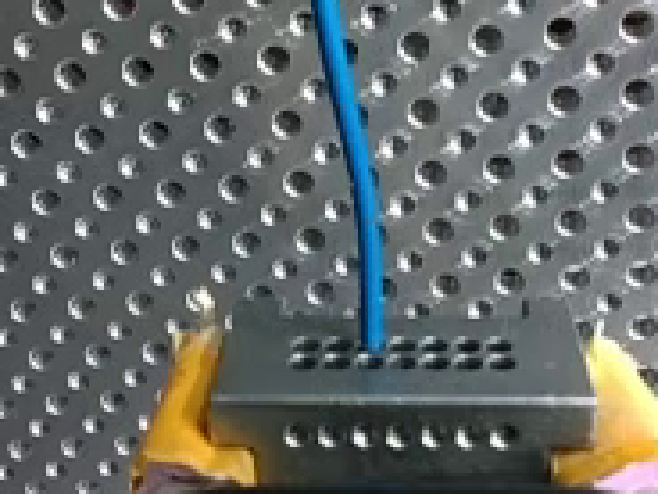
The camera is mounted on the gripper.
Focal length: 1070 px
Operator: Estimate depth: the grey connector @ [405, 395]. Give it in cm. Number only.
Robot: 12.0
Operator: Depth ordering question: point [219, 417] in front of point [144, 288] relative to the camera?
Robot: Yes.
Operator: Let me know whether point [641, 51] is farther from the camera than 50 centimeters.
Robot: No.
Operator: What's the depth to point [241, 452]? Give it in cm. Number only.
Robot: 12.5
